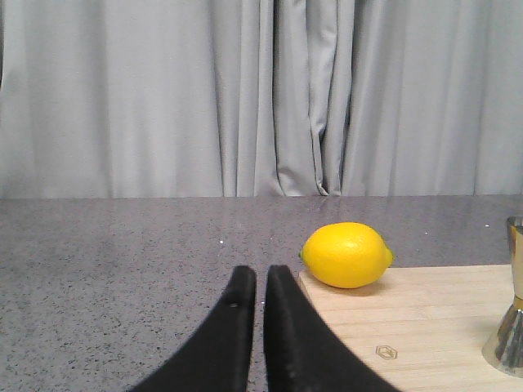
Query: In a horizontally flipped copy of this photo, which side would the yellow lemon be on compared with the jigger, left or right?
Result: right
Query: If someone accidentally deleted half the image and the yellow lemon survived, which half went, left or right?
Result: left
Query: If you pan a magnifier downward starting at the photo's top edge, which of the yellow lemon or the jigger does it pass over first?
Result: the yellow lemon
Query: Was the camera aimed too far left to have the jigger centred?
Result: yes
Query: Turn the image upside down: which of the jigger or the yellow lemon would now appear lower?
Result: the yellow lemon
